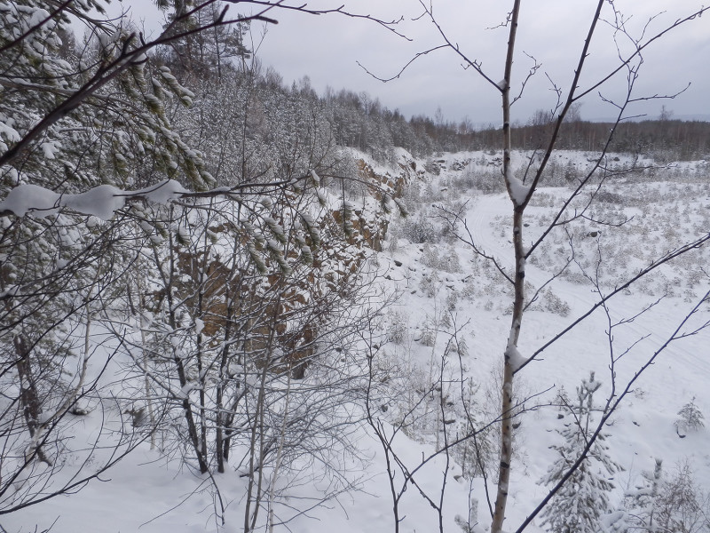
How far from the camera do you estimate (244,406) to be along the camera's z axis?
5062mm

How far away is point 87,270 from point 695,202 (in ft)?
105

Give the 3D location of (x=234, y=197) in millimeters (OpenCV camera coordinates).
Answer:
(-502, -287, 1517)

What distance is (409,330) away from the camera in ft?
46.4

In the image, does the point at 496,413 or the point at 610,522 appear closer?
the point at 610,522

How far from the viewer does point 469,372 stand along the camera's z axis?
40.7ft

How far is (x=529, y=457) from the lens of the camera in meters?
9.46

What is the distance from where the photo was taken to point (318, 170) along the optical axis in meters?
2.99

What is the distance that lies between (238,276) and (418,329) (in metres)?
10.1

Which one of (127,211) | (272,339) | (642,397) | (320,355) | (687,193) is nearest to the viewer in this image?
(127,211)

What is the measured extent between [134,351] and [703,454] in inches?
509

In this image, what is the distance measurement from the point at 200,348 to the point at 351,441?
3.39 m

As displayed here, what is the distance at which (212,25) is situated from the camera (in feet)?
2.14

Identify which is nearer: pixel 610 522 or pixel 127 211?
pixel 127 211

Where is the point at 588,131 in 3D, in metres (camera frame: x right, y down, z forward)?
(26.03, -14.97, 40.47)

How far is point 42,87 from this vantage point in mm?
1213

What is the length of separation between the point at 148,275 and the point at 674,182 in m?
37.5

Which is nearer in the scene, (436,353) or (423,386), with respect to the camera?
(423,386)

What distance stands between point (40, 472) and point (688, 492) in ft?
37.1

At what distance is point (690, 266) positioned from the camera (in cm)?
1742

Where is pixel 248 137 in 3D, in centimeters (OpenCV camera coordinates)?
(-230, -278, 782)

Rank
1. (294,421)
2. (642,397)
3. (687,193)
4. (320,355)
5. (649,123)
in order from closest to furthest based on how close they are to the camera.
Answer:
(294,421) → (320,355) → (642,397) → (687,193) → (649,123)

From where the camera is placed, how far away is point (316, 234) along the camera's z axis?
1.95m
